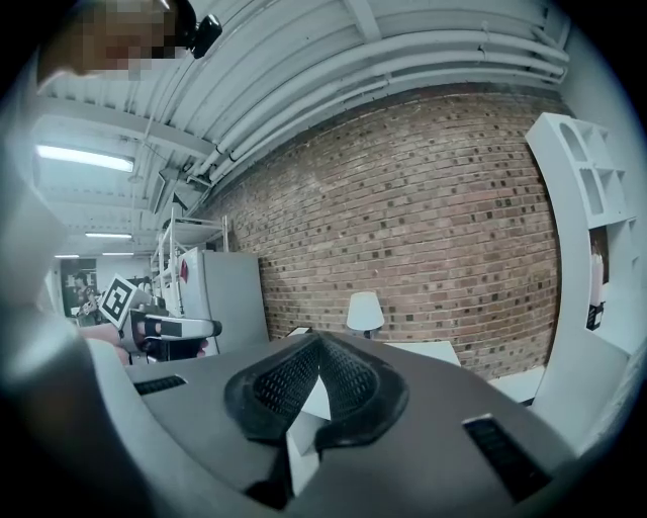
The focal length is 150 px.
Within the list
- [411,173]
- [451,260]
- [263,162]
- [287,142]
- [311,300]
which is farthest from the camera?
[263,162]

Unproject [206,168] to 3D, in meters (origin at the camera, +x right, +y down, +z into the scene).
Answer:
(-1.289, -0.992, 1.311)

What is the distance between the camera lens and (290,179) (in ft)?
4.074

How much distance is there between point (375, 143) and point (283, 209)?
898 millimetres

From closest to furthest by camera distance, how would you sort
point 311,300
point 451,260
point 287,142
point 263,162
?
1. point 451,260
2. point 311,300
3. point 287,142
4. point 263,162

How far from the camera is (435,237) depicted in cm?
76.2

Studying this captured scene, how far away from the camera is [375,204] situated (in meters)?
0.920

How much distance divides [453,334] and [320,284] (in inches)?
36.90

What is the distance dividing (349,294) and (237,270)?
88.0 centimetres

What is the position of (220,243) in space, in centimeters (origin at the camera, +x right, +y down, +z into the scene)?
(-132.8, -18.8, 177.2)

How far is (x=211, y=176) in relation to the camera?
147.8 centimetres

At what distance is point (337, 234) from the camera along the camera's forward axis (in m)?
1.048

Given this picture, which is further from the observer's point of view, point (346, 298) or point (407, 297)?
point (346, 298)

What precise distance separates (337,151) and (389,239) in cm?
78.3

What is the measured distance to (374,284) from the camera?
93.2cm

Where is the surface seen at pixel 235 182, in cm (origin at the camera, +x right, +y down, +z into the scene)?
(-111.8, -95.7, 167.6)

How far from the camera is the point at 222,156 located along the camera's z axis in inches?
55.74

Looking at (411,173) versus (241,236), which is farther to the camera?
(241,236)

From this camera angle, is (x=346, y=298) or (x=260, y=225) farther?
(x=260, y=225)

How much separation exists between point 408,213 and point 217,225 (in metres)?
1.901

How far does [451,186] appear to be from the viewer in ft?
2.290

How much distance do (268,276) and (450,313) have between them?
55.91 inches

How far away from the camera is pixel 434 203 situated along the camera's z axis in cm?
75.5
